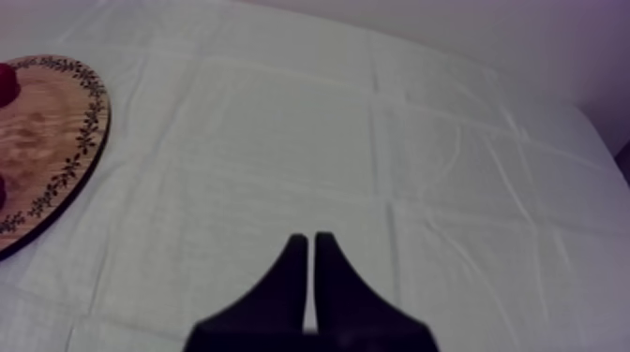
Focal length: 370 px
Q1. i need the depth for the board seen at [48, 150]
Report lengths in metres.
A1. 0.294 m.

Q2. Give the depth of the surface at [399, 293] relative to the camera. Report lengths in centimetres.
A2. 29.1 cm.

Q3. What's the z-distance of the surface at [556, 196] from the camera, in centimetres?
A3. 43.4 cm.

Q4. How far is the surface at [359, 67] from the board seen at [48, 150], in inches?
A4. 16.5 in.

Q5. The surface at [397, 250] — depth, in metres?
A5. 0.320 m.

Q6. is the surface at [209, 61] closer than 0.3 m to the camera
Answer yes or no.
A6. No.

